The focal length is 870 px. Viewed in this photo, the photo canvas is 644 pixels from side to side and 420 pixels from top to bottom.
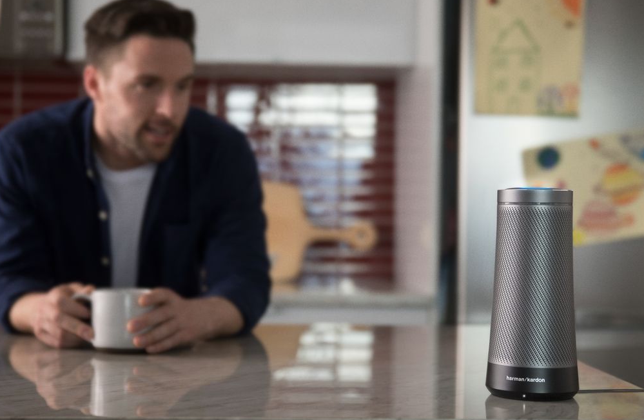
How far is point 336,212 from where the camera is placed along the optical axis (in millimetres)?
2944

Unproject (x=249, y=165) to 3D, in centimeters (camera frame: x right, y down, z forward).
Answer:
(-14, -9, 166)

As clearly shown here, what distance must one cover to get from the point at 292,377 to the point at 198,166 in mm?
790

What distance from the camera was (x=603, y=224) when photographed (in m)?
2.24

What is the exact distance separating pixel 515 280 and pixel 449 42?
1575 millimetres

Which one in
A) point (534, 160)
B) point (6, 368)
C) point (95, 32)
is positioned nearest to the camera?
point (6, 368)

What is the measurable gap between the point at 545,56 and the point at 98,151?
3.90 ft

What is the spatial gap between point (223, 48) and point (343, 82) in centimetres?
56

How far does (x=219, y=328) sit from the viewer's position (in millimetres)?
1230

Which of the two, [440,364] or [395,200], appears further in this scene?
[395,200]

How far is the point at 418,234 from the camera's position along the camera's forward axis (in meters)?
2.53

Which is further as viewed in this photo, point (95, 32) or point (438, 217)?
point (438, 217)

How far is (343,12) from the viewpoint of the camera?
2525 millimetres

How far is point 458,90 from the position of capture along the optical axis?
7.44 ft

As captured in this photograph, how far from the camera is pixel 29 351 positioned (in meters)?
1.11

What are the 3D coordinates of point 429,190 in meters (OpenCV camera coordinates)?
(0.29, -0.05, 2.36)

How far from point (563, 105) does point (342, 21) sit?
0.69 m

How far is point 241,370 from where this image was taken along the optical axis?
0.96 metres

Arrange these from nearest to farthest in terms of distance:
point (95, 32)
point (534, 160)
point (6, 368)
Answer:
point (6, 368) → point (95, 32) → point (534, 160)

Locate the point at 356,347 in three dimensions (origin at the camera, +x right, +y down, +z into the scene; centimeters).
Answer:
(5, 18, 115)

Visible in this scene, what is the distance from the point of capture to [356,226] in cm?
278

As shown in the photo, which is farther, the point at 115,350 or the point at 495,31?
the point at 495,31

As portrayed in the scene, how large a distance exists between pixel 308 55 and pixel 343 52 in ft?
0.34
